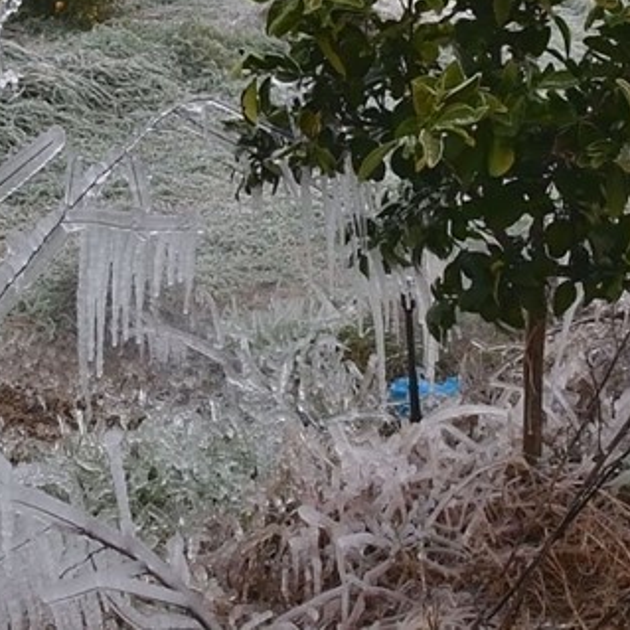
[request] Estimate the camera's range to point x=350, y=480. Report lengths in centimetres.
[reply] Roughly 224.3 cm
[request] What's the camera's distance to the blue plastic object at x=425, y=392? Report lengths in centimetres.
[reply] Roughly 272.4 cm
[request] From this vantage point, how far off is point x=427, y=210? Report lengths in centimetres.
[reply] Roughly 204.0 cm
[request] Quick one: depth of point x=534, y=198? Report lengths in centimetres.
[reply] Roughly 199.4 cm
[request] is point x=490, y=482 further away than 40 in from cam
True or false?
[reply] True
